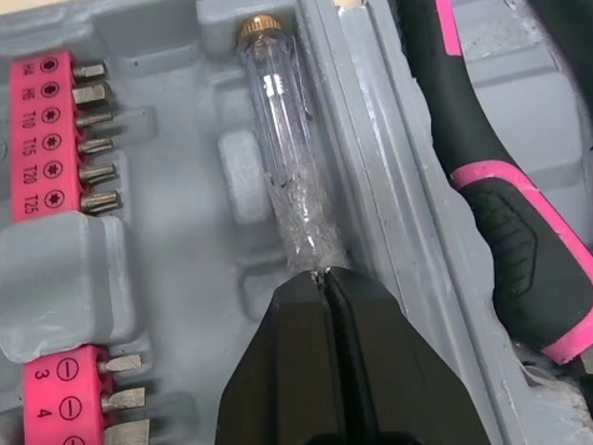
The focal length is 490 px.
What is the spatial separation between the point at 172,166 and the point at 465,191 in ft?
0.223

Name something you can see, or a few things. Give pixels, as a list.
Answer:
- clear-handled screwdriver (284, 151)

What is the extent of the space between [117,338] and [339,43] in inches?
3.34

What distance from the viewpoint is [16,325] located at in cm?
9.9

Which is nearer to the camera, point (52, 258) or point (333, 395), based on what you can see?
point (333, 395)

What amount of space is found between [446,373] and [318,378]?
0.058ft

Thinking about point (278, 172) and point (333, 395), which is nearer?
point (333, 395)

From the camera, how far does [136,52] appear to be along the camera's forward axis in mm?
131

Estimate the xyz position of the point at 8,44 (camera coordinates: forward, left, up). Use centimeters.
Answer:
(12.3, 7.4, 4.6)

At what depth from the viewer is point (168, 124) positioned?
12.4 cm

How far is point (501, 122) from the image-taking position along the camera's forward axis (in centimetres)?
11.9

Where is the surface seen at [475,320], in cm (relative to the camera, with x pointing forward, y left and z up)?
(9.7, -3.5, -1.9)

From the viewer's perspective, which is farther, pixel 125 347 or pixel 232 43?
pixel 232 43

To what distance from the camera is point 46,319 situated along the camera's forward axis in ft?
0.327

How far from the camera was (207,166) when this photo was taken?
0.389 feet

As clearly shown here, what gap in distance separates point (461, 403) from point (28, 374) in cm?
8.5

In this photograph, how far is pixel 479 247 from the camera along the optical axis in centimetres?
10.3

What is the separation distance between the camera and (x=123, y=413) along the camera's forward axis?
3.93 inches
